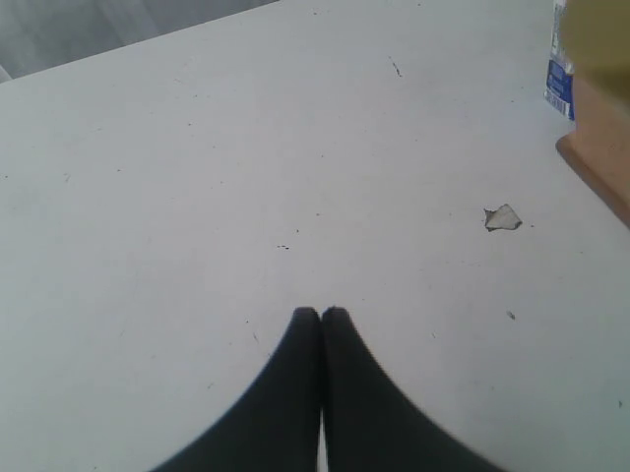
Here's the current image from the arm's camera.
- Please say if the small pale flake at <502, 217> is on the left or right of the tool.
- Right for the small pale flake at <502, 217>.
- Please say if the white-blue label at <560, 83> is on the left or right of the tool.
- Right for the white-blue label at <560, 83>.
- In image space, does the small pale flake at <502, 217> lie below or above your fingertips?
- The small pale flake at <502, 217> appears above the fingertips in the 2D image.
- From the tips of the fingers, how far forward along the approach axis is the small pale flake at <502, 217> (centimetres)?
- Close to 17.3 cm.
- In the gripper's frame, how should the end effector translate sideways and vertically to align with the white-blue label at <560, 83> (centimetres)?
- It's 16.8 cm to the right and 3.9 cm up in the gripper's frame.
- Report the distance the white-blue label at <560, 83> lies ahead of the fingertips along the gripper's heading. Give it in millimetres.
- 245 mm ahead.
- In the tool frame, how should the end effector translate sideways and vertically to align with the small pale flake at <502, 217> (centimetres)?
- In the tool frame, pointing the fingers straight at the small pale flake at <502, 217> calls for a shift of 11.2 cm to the right and 3.3 cm down.
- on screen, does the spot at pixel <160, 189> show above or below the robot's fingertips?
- The spot at pixel <160, 189> appears above the robot's fingertips in the 2D image.
